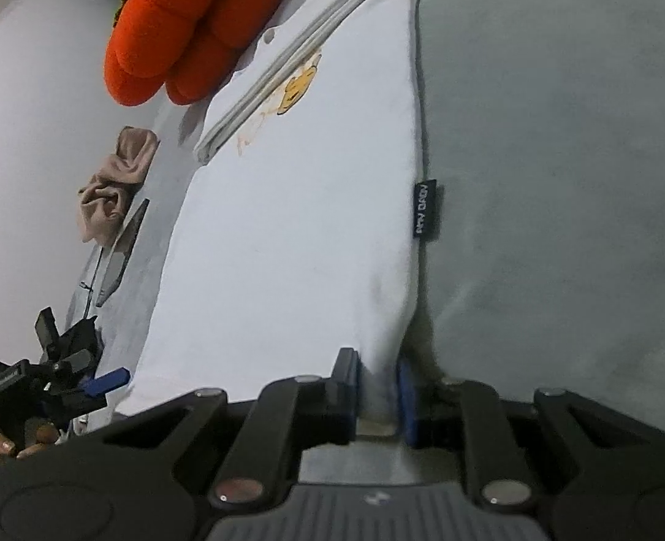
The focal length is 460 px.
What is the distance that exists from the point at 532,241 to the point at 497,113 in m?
0.064

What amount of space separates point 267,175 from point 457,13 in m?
0.175

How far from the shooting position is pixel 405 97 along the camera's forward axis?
0.220 meters

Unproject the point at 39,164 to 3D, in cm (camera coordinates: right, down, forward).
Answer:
(-139.8, -47.7, 180.8)

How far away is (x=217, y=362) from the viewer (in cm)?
24.3

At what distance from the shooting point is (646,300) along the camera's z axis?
9.8cm

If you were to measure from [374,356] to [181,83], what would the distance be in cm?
69.5

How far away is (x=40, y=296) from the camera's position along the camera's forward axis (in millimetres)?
1693

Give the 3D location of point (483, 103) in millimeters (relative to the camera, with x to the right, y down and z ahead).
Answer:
(63, -70, 177)

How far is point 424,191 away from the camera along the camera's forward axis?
18.2 cm

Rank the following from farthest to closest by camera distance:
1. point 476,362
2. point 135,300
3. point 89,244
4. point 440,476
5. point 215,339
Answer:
1. point 89,244
2. point 135,300
3. point 215,339
4. point 476,362
5. point 440,476

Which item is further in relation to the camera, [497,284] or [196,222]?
[196,222]

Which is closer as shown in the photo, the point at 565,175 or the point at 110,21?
the point at 565,175

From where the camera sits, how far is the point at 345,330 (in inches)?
6.75

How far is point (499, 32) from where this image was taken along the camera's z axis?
18.6 cm

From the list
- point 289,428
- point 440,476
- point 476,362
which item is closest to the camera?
point 289,428

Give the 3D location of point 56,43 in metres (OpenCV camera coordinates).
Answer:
(-1.558, -1.209, 1.969)

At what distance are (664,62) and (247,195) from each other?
29.2cm

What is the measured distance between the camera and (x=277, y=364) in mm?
196

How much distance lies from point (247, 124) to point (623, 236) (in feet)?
1.289

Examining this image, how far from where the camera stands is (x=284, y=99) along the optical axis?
0.373m
